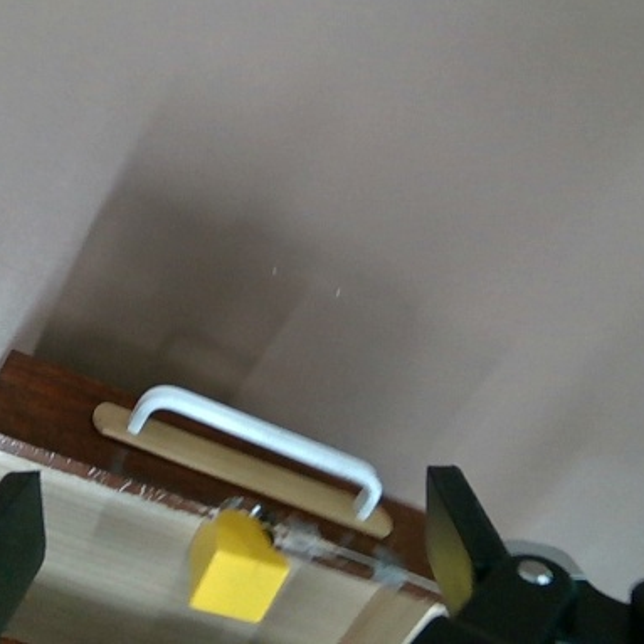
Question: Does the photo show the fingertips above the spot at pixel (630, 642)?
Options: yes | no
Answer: yes

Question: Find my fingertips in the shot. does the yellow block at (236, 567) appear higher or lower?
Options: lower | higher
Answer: lower

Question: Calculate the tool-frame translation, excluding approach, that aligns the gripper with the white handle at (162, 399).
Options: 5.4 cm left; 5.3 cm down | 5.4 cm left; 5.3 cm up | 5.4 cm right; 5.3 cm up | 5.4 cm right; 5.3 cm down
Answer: 5.4 cm left; 5.3 cm down

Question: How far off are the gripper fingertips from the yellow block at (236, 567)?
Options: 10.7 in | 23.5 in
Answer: 10.7 in

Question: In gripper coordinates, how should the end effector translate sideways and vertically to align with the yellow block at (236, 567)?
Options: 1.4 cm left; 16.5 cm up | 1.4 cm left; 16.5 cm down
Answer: 1.4 cm left; 16.5 cm down

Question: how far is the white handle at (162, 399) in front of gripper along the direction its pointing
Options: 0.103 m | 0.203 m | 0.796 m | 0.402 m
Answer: 0.203 m

